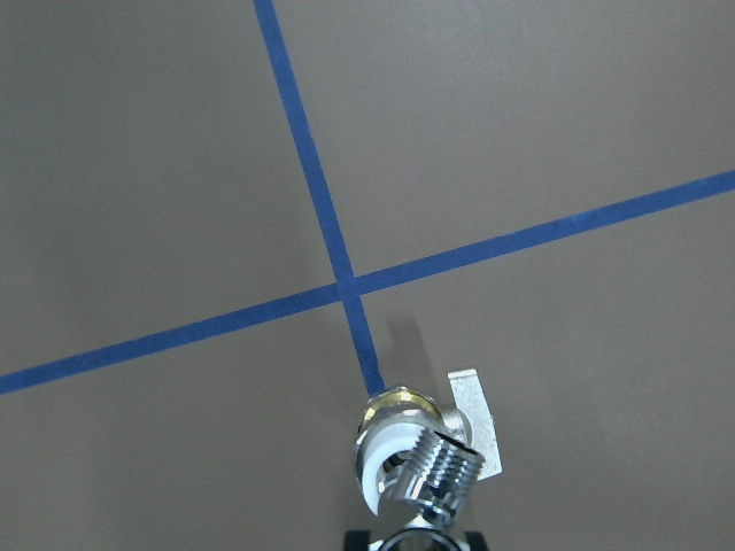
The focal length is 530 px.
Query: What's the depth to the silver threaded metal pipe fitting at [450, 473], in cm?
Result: 16.6
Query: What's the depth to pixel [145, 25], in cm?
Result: 28.7
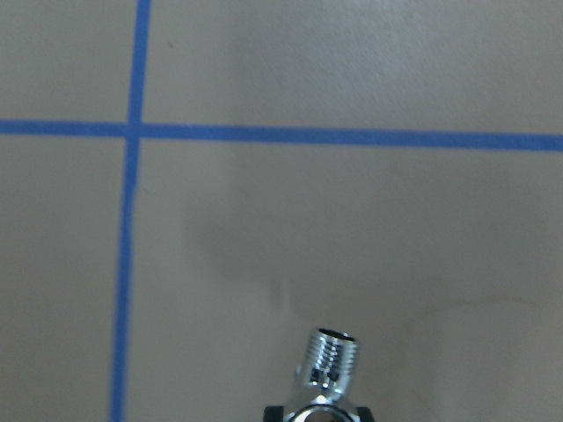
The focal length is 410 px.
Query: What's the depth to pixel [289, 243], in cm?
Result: 26.1
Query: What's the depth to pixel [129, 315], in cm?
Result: 26.9
